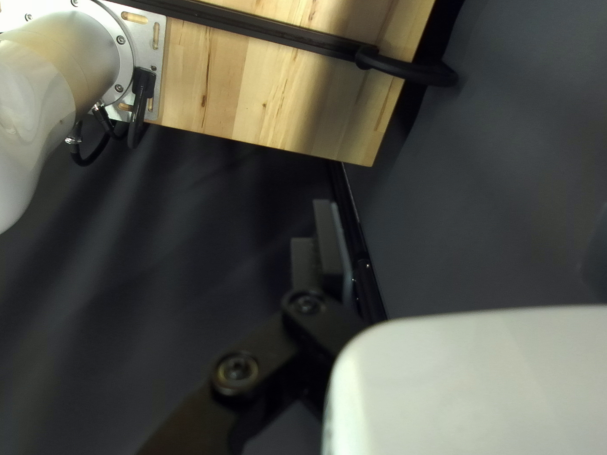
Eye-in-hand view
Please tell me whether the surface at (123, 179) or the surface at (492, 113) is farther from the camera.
the surface at (123, 179)
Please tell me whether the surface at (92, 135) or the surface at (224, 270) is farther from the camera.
the surface at (224, 270)
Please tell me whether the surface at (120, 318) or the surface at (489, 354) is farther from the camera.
the surface at (120, 318)
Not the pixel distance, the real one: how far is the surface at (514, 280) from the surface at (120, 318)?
approximately 48.4 centimeters
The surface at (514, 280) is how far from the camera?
approximately 46.4 centimeters
